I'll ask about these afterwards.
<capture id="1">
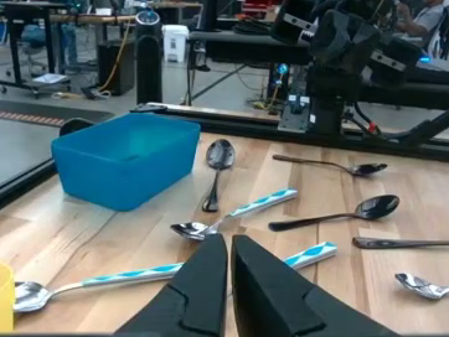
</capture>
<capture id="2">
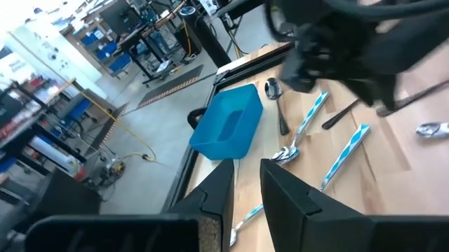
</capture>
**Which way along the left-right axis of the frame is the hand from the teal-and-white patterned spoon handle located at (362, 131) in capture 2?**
left

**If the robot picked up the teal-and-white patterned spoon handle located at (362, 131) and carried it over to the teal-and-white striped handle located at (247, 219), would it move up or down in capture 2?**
down

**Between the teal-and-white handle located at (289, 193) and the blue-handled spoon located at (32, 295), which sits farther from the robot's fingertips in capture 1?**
teal-and-white handle

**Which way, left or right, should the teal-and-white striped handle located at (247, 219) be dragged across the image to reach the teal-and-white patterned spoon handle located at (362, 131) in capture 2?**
right

